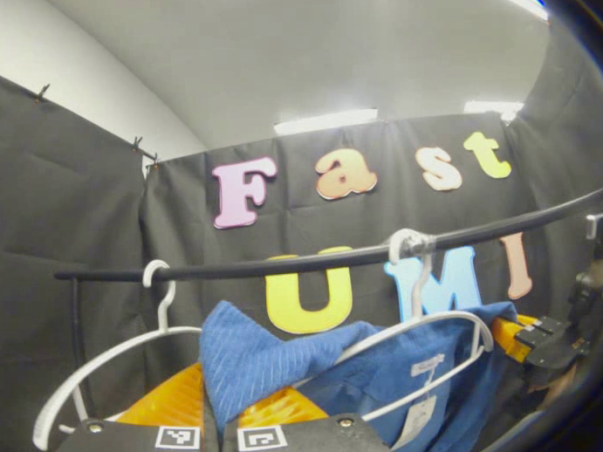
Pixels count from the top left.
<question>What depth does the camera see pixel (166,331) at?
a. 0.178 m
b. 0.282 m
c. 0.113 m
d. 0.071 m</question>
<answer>b. 0.282 m</answer>
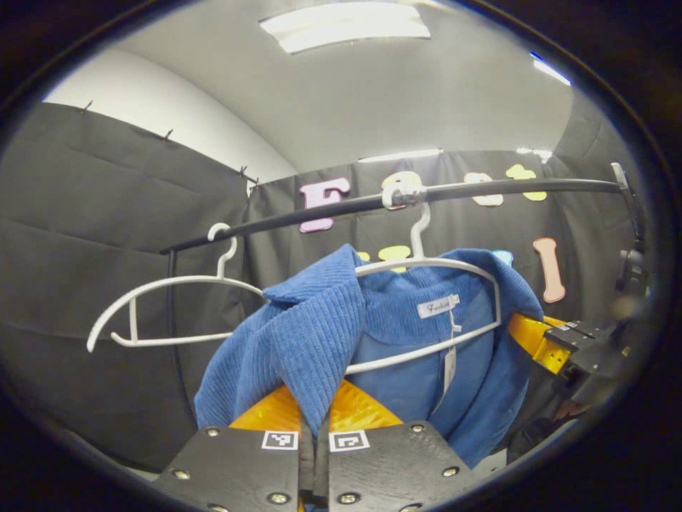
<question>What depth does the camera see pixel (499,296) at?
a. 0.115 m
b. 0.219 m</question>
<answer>b. 0.219 m</answer>
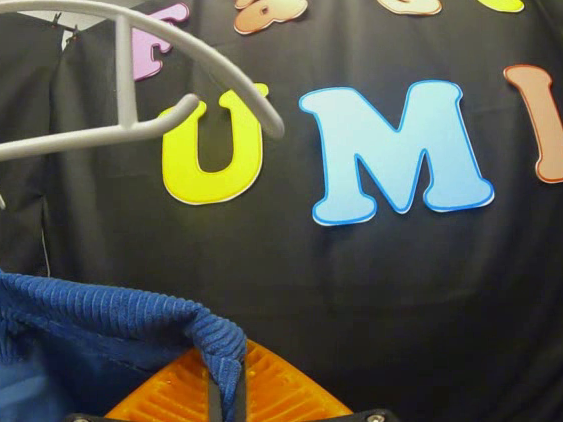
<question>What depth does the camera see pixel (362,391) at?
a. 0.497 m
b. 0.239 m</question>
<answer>a. 0.497 m</answer>
